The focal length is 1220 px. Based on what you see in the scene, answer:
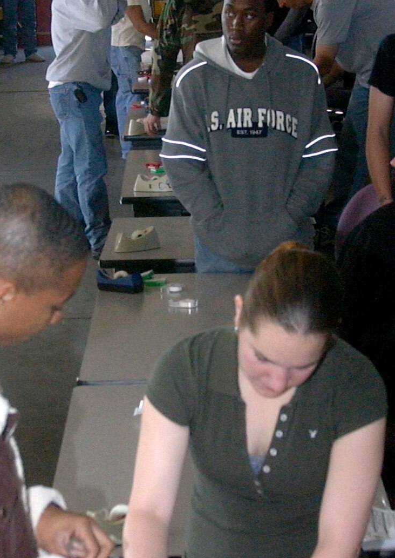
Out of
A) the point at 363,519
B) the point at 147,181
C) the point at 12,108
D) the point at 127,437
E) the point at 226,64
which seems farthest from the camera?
the point at 12,108

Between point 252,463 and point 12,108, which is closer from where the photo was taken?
point 252,463

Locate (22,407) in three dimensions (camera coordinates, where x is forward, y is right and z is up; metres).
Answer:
(5.17, -0.74, -0.55)

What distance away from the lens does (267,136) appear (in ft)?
13.1

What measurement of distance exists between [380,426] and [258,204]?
2.05 meters

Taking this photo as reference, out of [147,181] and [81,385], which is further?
[147,181]

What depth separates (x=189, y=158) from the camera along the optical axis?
13.1 ft

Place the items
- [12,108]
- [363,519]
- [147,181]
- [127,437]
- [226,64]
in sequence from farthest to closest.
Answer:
[12,108] → [147,181] → [226,64] → [127,437] → [363,519]

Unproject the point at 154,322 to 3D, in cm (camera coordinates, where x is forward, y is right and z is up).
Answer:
(384, -14, -14)

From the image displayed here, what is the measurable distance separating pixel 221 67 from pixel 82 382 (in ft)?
3.94

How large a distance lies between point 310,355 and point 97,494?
2.99 feet

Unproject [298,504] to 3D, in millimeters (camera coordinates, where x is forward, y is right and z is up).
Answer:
(2100, 176, -393)

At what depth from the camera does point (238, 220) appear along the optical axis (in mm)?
4021

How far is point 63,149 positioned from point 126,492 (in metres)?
4.11

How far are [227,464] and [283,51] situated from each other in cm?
221

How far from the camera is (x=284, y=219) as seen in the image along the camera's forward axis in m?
4.01

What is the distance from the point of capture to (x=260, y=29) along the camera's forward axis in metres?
3.84

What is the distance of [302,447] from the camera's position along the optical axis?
2043 mm

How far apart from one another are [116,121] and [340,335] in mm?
7738

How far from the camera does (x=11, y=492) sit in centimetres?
150

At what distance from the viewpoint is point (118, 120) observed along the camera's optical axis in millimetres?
8851

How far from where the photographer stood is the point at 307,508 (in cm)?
211

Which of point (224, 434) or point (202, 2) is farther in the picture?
point (202, 2)
